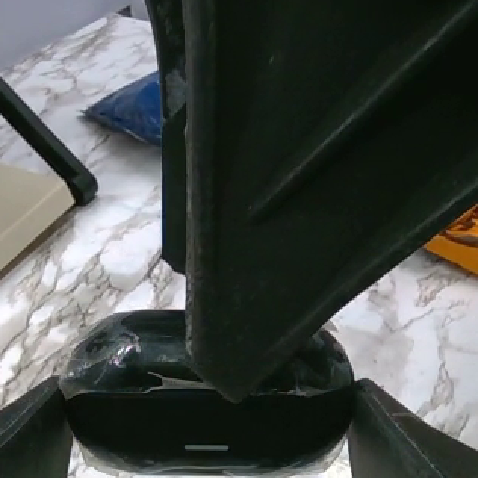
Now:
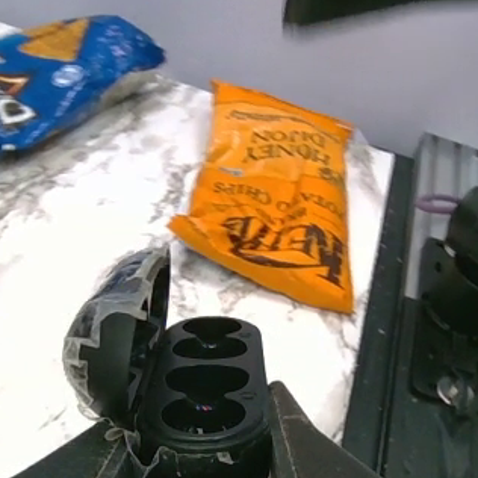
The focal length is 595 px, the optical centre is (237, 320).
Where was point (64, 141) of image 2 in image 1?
hidden
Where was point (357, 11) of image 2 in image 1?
moved
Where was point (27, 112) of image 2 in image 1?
hidden
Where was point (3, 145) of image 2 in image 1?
hidden
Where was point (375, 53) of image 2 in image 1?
out of view
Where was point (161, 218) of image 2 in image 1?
hidden
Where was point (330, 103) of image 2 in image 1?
out of view
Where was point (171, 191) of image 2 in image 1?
hidden
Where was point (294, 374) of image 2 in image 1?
out of view
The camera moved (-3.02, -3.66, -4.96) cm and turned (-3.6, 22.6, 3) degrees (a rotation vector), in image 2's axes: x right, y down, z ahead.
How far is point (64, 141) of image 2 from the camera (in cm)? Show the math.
Match in image 1: hidden, so can't triangulate
Depth by eye ≈ 58.8 cm
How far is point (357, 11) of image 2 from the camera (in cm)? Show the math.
Match in image 1: it moved, so can't triangulate
Depth by eye ≈ 10.8 cm
